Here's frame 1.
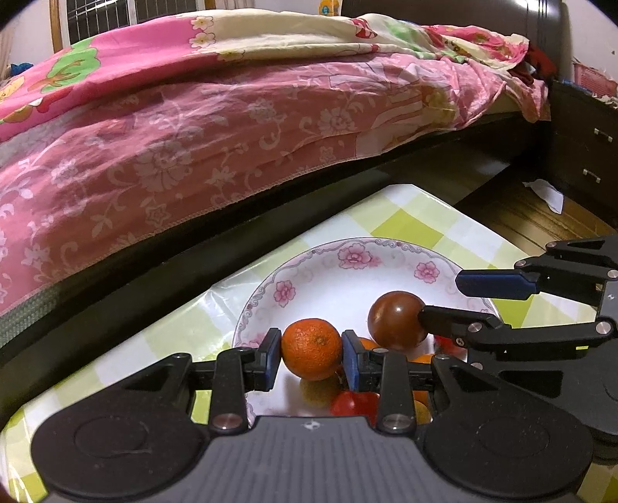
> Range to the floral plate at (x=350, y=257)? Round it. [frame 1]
23 centimeters
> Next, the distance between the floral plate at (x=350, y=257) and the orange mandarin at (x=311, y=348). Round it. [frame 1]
11 centimeters
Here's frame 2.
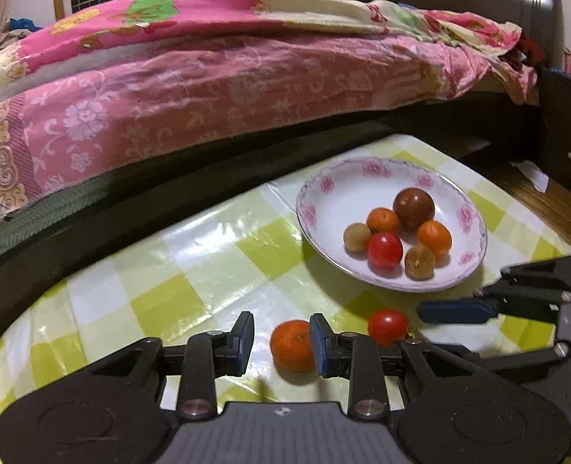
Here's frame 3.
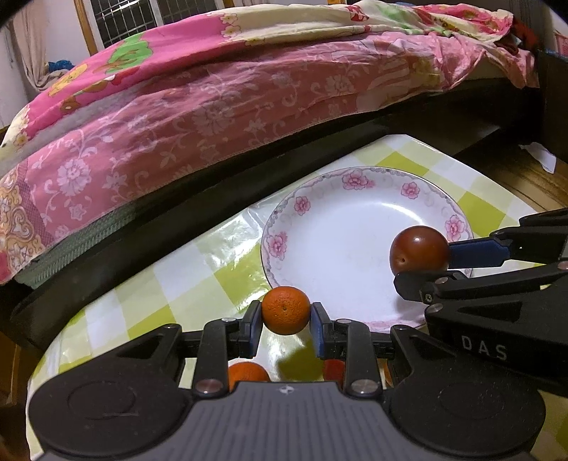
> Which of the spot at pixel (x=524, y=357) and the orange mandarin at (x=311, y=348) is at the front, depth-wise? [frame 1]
the spot at pixel (x=524, y=357)
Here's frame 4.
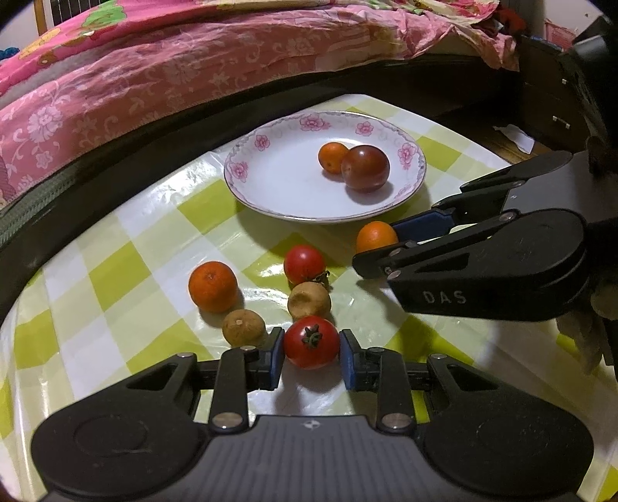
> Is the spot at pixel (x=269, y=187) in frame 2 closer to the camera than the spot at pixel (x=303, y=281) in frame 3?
no
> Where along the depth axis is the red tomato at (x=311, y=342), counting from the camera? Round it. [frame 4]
13 centimeters
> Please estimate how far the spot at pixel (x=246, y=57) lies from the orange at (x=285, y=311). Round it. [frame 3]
28 centimeters
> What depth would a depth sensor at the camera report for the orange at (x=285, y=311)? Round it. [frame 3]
14 centimeters
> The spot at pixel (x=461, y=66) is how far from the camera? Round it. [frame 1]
41 centimeters
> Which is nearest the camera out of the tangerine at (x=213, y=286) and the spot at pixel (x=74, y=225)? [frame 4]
the tangerine at (x=213, y=286)
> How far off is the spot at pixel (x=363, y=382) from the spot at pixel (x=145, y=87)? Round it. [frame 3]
33 centimeters
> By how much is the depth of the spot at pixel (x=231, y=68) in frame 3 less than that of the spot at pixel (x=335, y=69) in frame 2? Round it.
8 centimeters
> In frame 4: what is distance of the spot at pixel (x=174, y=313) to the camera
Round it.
19 centimeters
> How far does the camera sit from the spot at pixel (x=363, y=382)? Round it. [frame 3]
6 centimeters
